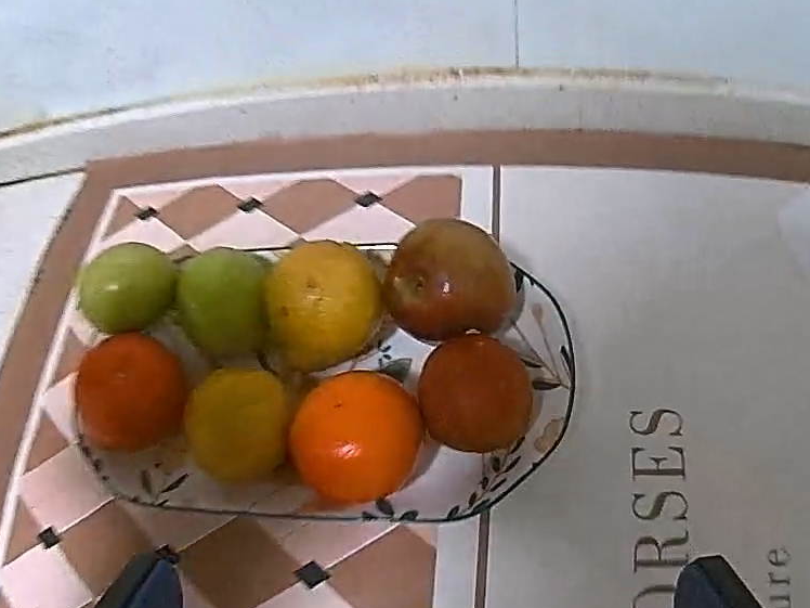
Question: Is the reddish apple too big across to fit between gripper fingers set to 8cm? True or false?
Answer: false

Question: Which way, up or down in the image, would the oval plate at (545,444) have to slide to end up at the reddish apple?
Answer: up

